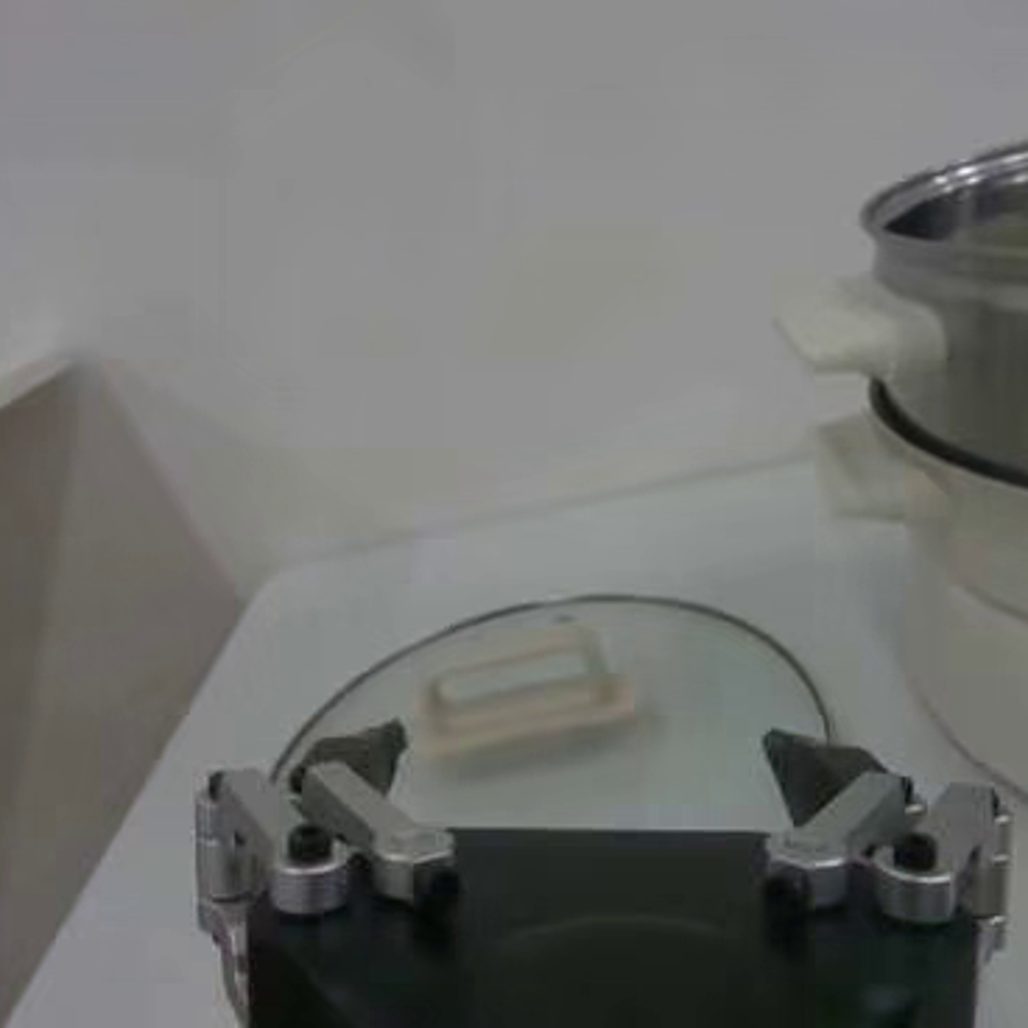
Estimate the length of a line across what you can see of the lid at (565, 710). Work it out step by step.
True size ≈ 27.2 cm
Edge pixels: (326, 707), (829, 715)
Size in pixels = √((829 - 326)² + (715 - 707)²) = 503 px
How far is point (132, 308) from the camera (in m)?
0.63
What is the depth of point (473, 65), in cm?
57.0
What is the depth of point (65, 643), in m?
0.74
